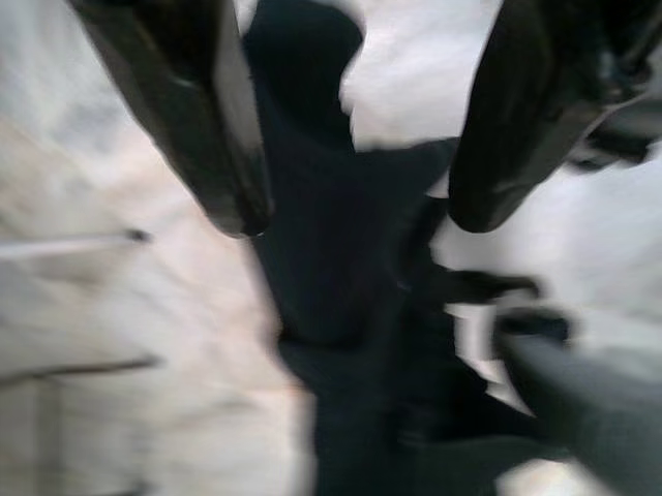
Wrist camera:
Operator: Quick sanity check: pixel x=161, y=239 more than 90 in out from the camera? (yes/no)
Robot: No
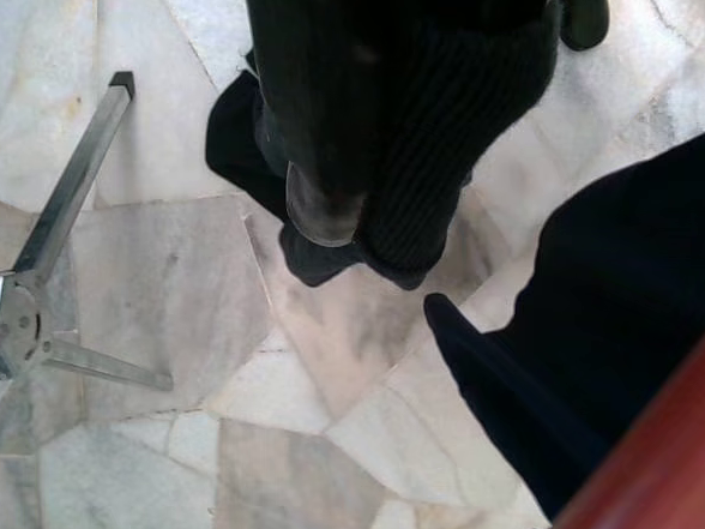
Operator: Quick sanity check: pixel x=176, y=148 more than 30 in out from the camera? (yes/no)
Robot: No
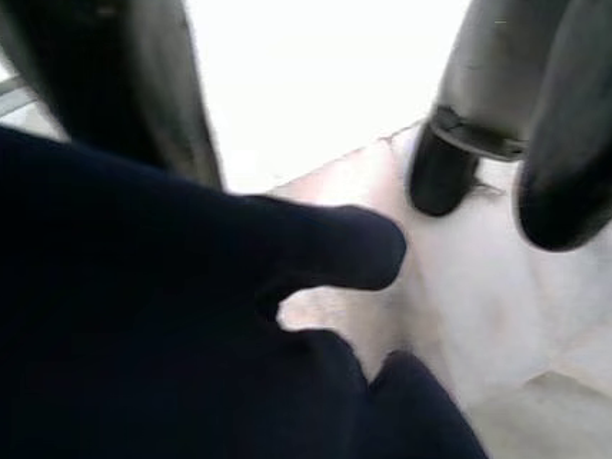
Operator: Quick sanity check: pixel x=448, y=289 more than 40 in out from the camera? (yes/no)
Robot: No
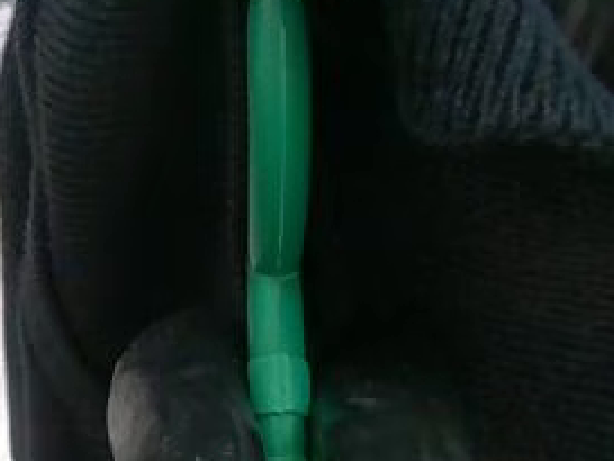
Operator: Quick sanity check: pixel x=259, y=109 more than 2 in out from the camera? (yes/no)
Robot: Yes
